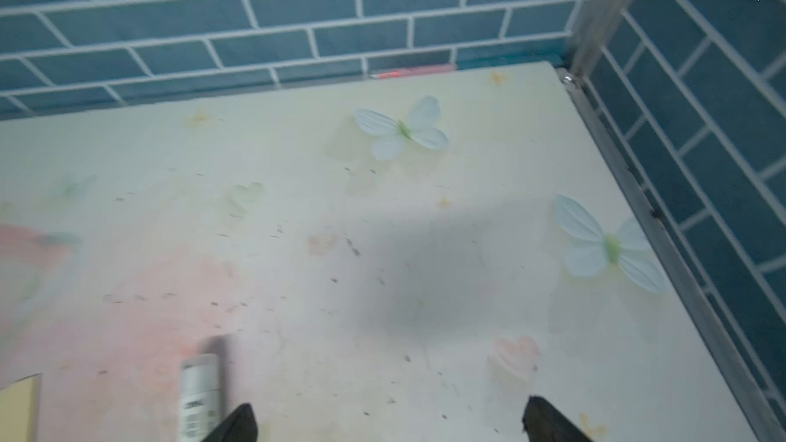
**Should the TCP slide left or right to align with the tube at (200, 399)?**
Should be left.

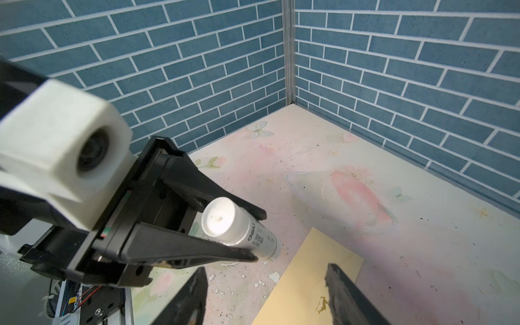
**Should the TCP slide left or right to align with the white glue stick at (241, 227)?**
Should be left.

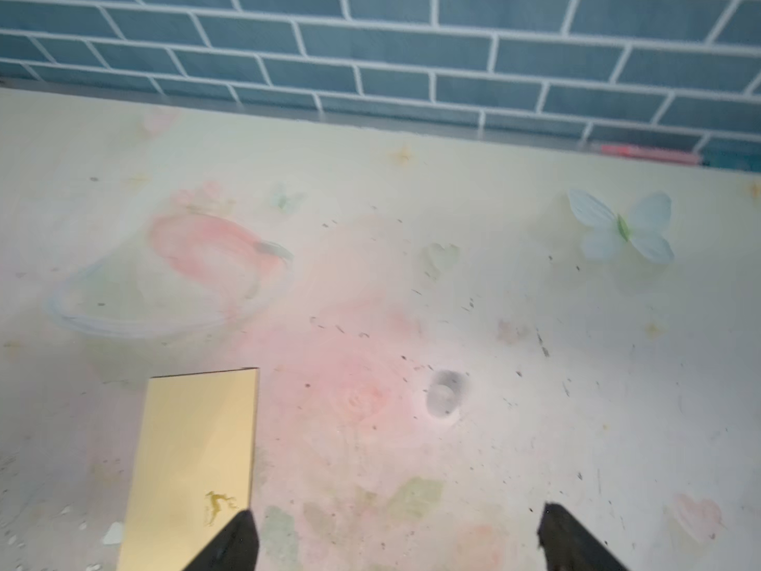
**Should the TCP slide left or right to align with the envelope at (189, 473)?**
Should be left.

